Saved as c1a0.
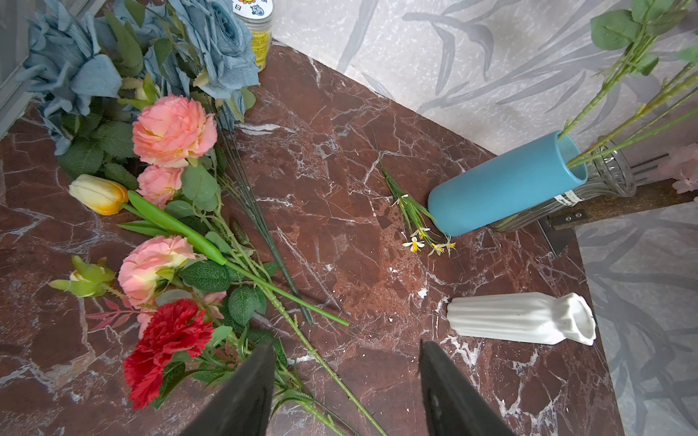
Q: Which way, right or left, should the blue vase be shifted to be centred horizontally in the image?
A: Left
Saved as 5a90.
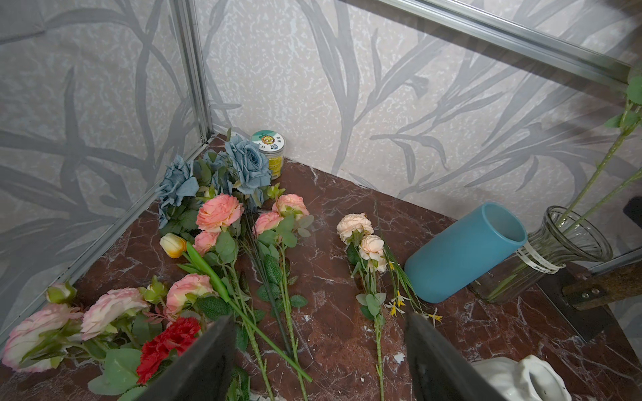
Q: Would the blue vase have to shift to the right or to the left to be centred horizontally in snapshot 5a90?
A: Left
